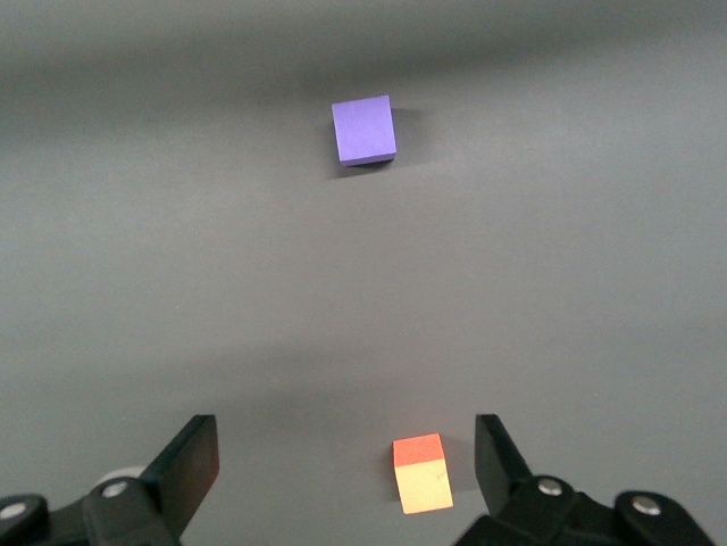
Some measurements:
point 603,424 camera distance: 56cm
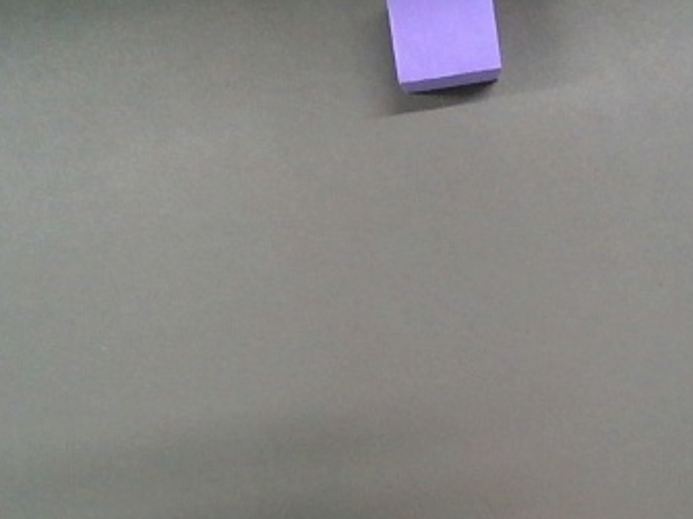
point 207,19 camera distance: 55cm
